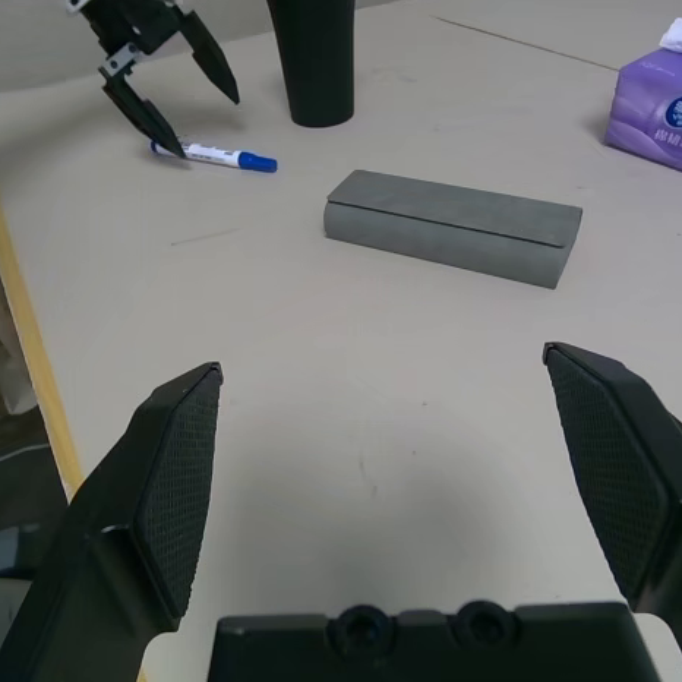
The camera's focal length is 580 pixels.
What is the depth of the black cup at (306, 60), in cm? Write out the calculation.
Actual size: about 6.3 cm
Edges: (281, 60), (351, 60)
Apparent size = 351 - 281 = 70 px
Distance = focal length * actual size / apparent size = 580 * 6.3 / 70 = 52.2 cm
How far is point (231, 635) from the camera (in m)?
0.062
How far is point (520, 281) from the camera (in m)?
0.344
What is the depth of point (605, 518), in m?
0.100
